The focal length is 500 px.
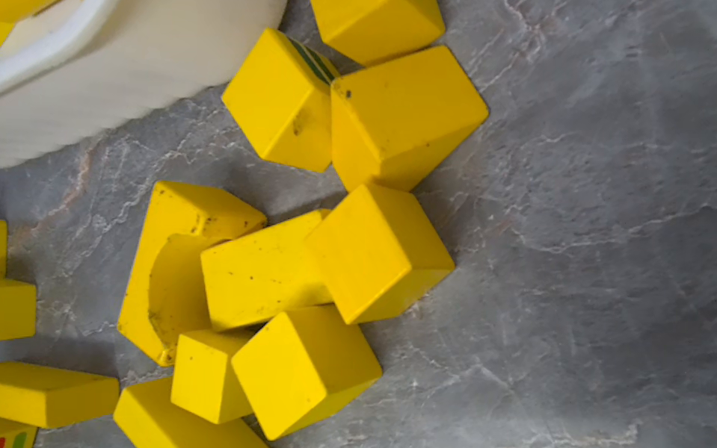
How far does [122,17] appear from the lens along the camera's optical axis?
0.172m

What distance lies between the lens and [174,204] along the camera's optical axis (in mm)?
205

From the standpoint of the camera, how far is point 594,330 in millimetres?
138

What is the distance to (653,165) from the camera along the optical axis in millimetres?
131

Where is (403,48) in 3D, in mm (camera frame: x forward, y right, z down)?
(175, 17, -54)

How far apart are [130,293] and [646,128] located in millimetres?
192

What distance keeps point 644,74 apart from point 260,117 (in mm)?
121

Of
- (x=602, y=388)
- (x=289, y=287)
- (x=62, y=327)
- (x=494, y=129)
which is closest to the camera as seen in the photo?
(x=602, y=388)

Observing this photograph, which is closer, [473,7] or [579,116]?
[579,116]

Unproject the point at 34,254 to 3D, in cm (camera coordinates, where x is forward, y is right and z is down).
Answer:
(31.4, -16.2, 1.8)

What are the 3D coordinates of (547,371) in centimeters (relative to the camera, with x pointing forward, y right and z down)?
(14.5, 5.9, 4.3)

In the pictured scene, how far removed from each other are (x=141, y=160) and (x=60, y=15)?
0.086 m

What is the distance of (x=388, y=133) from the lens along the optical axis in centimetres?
15.6

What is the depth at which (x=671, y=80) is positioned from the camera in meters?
0.130

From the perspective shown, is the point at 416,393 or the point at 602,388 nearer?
the point at 602,388

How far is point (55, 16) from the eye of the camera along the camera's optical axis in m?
0.301

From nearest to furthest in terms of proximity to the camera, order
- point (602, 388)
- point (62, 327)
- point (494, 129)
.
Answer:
point (602, 388) → point (494, 129) → point (62, 327)

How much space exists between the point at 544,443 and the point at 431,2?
0.455 feet

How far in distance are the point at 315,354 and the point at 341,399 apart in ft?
0.069

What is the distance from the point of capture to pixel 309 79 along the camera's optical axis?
0.564 ft

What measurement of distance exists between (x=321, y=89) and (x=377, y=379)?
0.305ft

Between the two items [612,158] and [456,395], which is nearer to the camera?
[612,158]

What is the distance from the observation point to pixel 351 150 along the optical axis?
0.170m
